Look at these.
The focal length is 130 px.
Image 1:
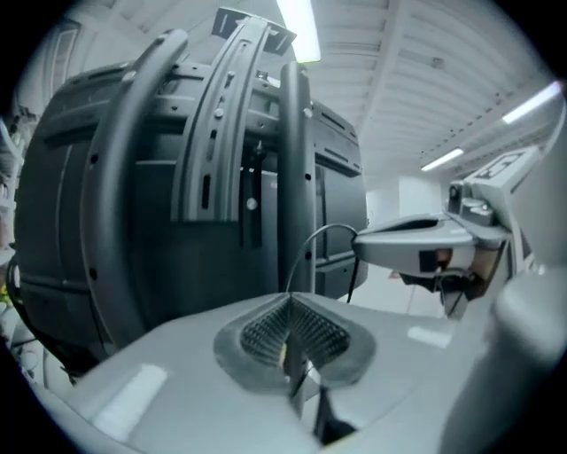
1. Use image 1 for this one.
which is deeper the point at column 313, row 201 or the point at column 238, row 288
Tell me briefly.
That would be the point at column 238, row 288.
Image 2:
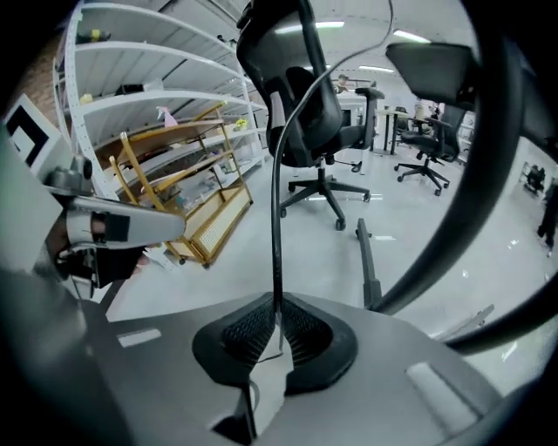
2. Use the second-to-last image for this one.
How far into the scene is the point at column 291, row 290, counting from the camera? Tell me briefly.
Roughly 15.4 cm.
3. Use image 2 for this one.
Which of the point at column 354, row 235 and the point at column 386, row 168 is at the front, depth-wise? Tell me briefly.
That would be the point at column 354, row 235.
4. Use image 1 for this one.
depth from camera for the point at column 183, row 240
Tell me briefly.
I'd estimate 16.2 cm.
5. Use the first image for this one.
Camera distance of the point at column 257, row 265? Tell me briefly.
About 21.8 cm.
